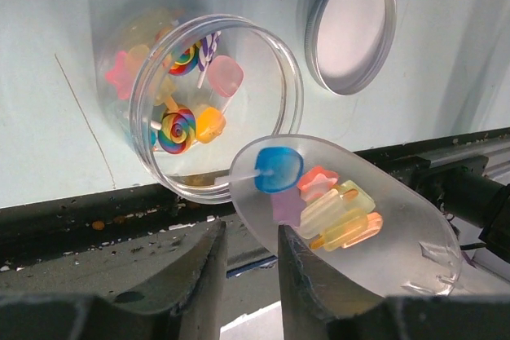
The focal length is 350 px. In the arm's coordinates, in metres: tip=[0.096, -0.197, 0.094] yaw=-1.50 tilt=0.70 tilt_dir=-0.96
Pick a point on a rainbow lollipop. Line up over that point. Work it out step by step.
Rainbow lollipop: pixel (178, 132)
Going straight down, the gripper lands at: (211, 199)
Offset right in the image: about 0.005 m (as if seen from straight overhead; perspective puts the point's pixel left of the landing spot)
Offset up in the image: about 0.020 m
Image right, in the arm's axes = (cos(yaw), sin(yaw)) = (cos(-1.50), sin(-1.50)) = (0.071, -0.997)
Image up, in the arm's axes = (-sin(yaw), cos(yaw)) = (0.997, 0.071)
Move = offset right * image right + offset up * image up = 0.005 * (0.071, -0.997) + 0.020 * (0.997, 0.071) = (0.020, -0.004) m
Target = tip + move = (0.096, -0.197) + (0.020, -0.004) = (0.116, -0.201) m
Distance to move = sqrt(0.020^2 + (-0.004)^2) = 0.02040 m
Lined up already (within 0.02 m)? 0.02040 >= 0.02, so no
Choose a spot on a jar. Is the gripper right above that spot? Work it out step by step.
Jar: pixel (173, 103)
Going straight down, the gripper lands at: (211, 199)
Offset right in the image: about 0.006 m (as if seen from straight overhead; perspective puts the point's pixel left of the landing spot)
Offset up in the image: about 0.034 m
Image right, in the arm's axes = (cos(yaw), sin(yaw)) = (cos(-1.50), sin(-1.50)) = (0.071, -0.997)
Image up, in the arm's axes = (-sin(yaw), cos(yaw)) = (0.997, 0.071)
Move = offset right * image right + offset up * image up = 0.006 * (0.071, -0.997) + 0.034 * (0.997, 0.071) = (0.034, -0.004) m
Target = tip + move = (0.096, -0.197) + (0.034, -0.004) = (0.130, -0.201) m
Distance to move = sqrt(0.034^2 + (-0.004)^2) = 0.034 m
Lined up (within 0.02 m)? 0.034 >= 0.02, so no
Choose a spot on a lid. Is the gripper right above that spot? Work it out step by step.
Lid: pixel (353, 19)
Going straight down, the gripper lands at: (211, 199)
Offset right in the image: about 0.155 m
Offset up in the image: about 0.067 m
Image right, in the arm's axes = (cos(yaw), sin(yaw)) = (cos(-1.50), sin(-1.50)) = (0.071, -0.997)
Image up, in the arm's axes = (-sin(yaw), cos(yaw)) = (0.997, 0.071)
Move = offset right * image right + offset up * image up = 0.155 * (0.071, -0.997) + 0.067 * (0.997, 0.071) = (0.078, -0.150) m
Target = tip + move = (0.096, -0.197) + (0.078, -0.150) = (0.174, -0.347) m
Distance to move = sqrt(0.078^2 + (-0.150)^2) = 0.169 m
Lined up (within 0.02 m)? 0.169 >= 0.02, so no
